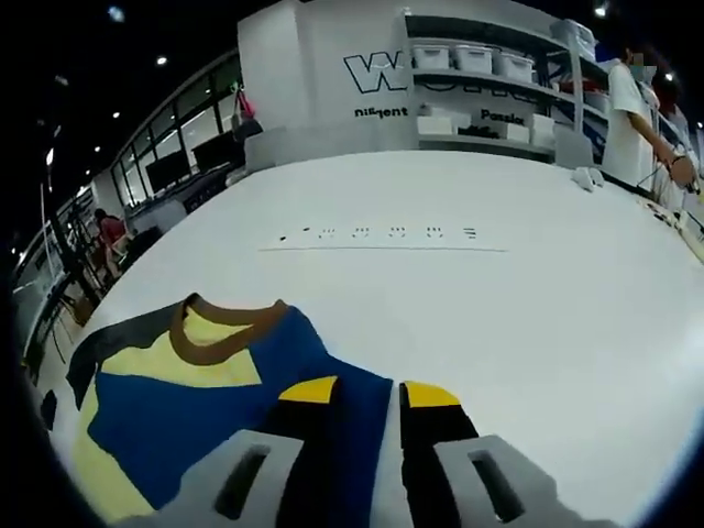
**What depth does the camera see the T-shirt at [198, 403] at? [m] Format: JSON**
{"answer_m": 0.112}

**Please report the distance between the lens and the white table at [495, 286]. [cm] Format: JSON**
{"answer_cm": 17.4}

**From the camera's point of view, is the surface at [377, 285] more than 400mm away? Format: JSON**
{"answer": false}

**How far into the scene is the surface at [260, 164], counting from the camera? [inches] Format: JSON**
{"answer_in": 71.8}

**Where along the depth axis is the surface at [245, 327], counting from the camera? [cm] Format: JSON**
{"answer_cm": 17.0}

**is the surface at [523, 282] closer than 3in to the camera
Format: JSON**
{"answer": false}

